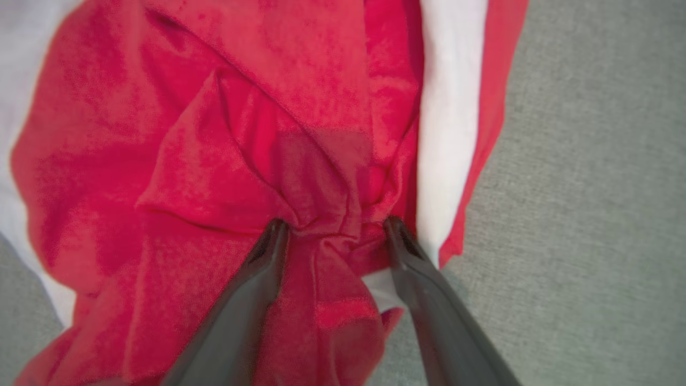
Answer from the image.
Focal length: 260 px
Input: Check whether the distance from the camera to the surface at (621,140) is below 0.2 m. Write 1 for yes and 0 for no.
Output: 1
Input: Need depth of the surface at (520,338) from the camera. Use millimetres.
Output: Close to 105 mm.
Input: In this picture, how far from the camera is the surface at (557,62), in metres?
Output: The camera is 0.102 m from the surface at (557,62).
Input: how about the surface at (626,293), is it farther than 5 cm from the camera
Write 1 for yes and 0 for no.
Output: 1
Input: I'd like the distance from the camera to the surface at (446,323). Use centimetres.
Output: It's about 6.3 cm away.
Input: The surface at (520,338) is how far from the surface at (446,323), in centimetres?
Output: Just about 6.9 cm.
